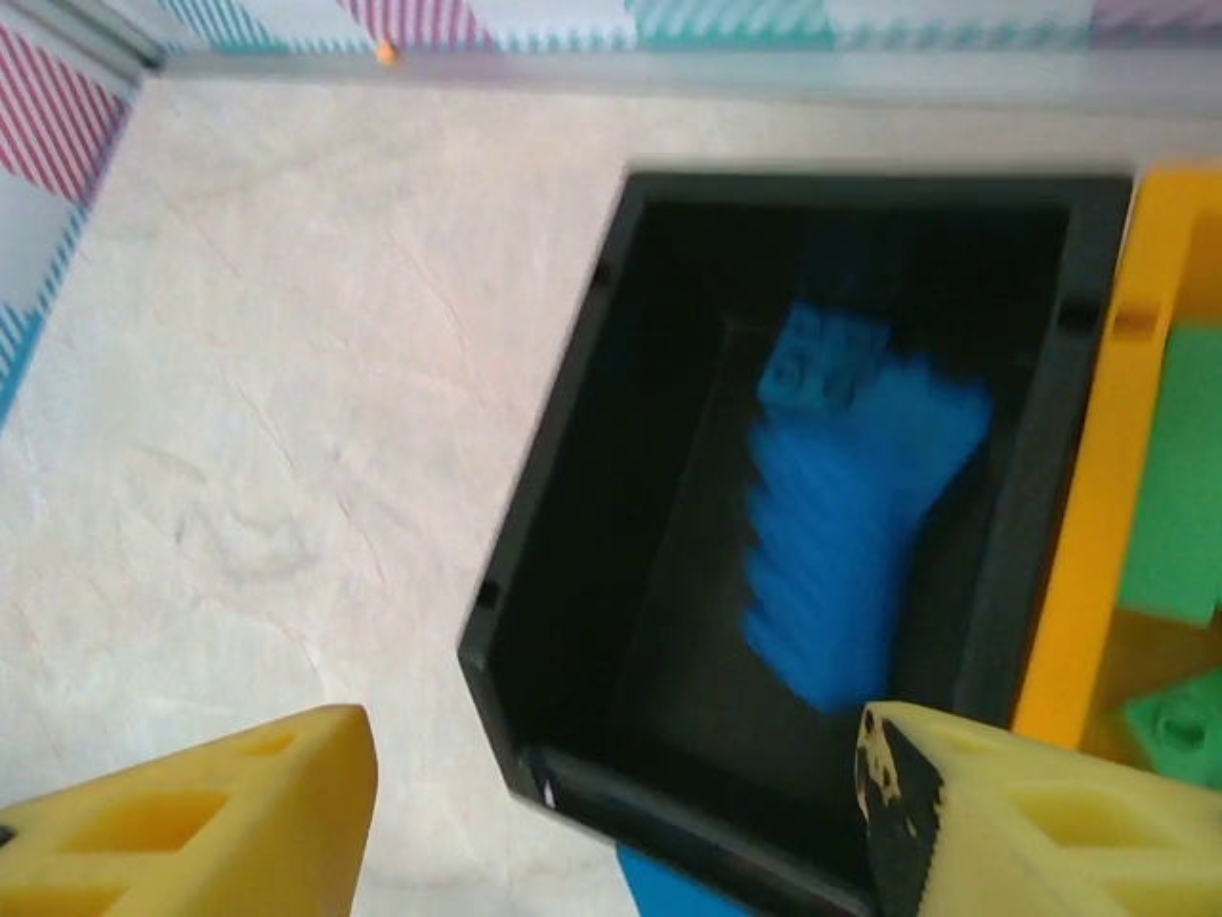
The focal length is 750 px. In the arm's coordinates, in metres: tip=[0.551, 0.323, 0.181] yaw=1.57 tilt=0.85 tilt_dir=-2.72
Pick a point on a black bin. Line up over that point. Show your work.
Black bin: pixel (631, 707)
Where the gripper would land: (822, 709)
Error right in the image ≈ -0.061 m
Error up in the image ≈ 0.001 m
Image right, in the arm's axes = (cos(yaw), sin(yaw)) = (cos(1.57), sin(1.57)) = (0.001, 1.000)
Image up, in the arm's axes = (-sin(yaw), cos(yaw)) = (-1.000, 0.001)
Move = error right * image right + error up * image up = -0.061 * (0.001, 1.000) + 0.001 * (-1.000, 0.001) = (-0.001, -0.061) m
Goal = tip + move = (0.551, 0.323) + (-0.001, -0.061) = (0.550, 0.262) m
Distance to move = sqrt((-0.001)^2 + (-0.061)^2) = 0.061 m
Already lined up (within 0.02 m)? 0.061 >= 0.02, so no
